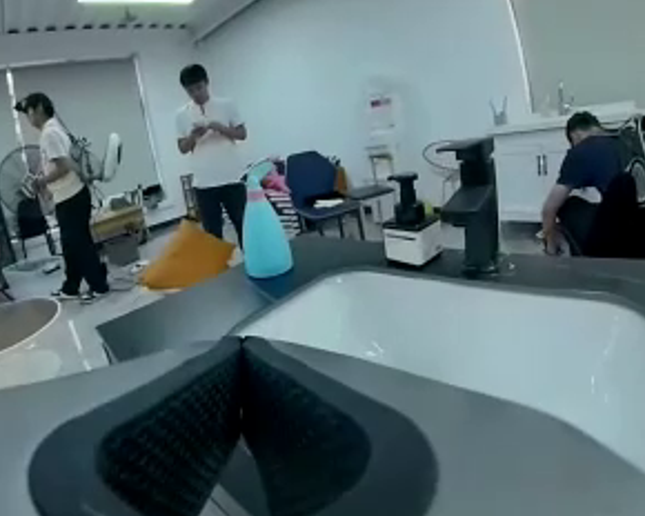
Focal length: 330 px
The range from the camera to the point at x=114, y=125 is 3.59 metres.
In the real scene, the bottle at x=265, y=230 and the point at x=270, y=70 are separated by 3.71 metres, point to point.
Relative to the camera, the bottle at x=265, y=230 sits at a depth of 0.58 metres.
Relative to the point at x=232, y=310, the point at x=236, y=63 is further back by 3.28 metres.
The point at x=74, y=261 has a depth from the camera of 2.18 metres.
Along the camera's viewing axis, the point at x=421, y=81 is 2.70 metres out.
